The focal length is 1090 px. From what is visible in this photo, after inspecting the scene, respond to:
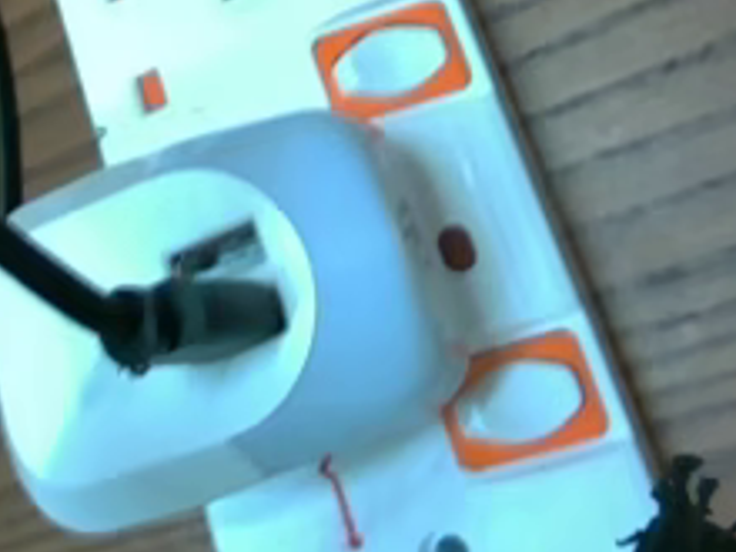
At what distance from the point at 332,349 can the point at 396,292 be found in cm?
1.1

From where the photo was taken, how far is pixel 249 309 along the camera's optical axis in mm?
135

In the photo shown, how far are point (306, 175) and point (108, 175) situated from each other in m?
0.032

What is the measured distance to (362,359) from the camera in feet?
0.464

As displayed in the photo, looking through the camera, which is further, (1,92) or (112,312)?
(1,92)

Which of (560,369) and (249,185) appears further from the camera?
(560,369)

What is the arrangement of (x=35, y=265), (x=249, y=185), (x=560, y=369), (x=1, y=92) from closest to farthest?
1. (x=35, y=265)
2. (x=249, y=185)
3. (x=560, y=369)
4. (x=1, y=92)

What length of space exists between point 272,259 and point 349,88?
1.75 inches

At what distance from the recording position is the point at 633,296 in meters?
0.187

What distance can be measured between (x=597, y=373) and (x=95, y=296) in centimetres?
8.3

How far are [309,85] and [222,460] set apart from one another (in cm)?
6.4

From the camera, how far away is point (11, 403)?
154 mm

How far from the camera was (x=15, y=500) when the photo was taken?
0.221 meters

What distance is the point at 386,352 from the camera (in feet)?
0.467

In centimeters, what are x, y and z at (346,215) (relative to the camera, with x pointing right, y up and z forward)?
(-0.3, 0.8, 14.1)

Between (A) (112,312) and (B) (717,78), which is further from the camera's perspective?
(B) (717,78)

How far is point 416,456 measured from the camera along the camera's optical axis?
6.67 inches

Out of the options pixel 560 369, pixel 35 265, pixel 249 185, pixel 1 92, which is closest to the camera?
pixel 35 265

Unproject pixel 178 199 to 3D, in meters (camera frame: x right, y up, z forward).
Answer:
(-0.026, 0.010, 0.146)

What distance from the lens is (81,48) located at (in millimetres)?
190

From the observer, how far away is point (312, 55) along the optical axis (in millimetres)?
176

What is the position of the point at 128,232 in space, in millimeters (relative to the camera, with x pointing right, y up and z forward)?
(-33, 6, 149)

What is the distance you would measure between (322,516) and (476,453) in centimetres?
2.5
